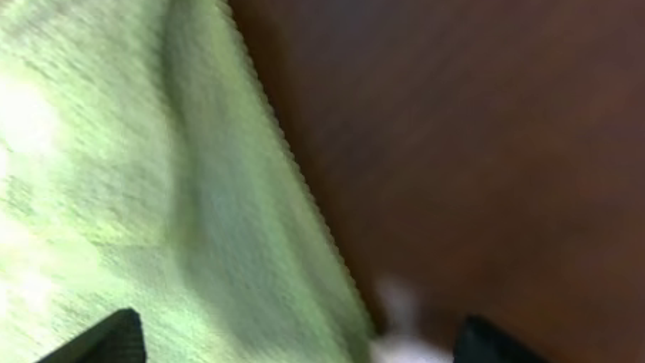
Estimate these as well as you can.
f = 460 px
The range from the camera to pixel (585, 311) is 88 millimeters.
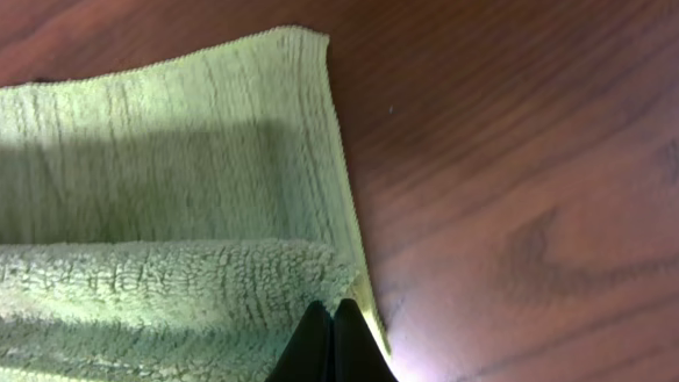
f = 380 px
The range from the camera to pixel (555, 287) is 170 millimeters.
